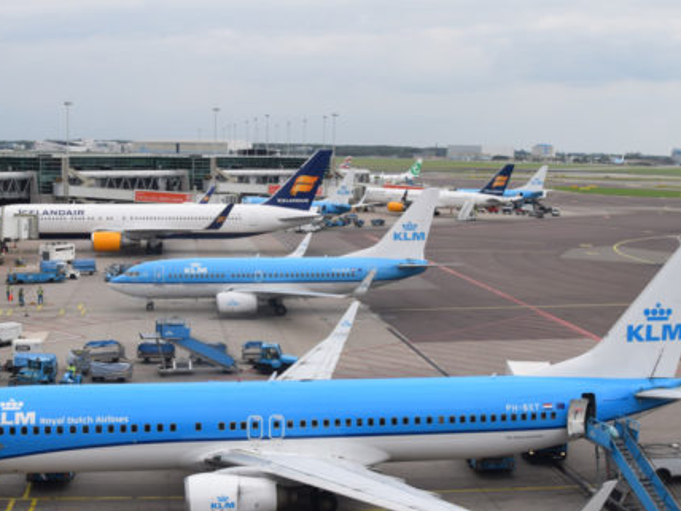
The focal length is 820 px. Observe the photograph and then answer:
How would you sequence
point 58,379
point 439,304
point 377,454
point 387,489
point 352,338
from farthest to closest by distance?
1. point 439,304
2. point 352,338
3. point 58,379
4. point 377,454
5. point 387,489

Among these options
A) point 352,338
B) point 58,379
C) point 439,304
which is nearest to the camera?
point 58,379

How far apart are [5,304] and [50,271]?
1072 centimetres

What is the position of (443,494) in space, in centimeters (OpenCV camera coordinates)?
(344, 805, 2776)

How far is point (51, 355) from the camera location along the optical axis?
132ft

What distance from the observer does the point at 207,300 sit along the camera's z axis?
207ft

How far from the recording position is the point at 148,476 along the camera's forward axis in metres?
28.3

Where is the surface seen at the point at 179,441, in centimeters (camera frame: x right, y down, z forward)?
(-500, 577, 2511)

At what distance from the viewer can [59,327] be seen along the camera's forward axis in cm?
5070

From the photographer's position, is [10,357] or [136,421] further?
[10,357]

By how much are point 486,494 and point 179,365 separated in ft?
62.1

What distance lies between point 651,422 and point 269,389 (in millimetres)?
18282

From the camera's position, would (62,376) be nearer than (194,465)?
No

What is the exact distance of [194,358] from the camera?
42858mm

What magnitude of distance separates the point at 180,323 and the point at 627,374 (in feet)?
76.0

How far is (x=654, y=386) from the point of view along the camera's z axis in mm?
27856

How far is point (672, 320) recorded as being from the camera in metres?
27.9

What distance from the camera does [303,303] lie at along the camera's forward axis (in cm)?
6058

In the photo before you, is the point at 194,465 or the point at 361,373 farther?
the point at 361,373

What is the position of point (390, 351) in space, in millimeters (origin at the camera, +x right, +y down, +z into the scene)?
(2827, 5464, 46982)

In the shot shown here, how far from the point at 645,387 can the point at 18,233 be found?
2541 inches

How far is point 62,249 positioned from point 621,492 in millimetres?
58514

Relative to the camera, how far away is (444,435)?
1045 inches
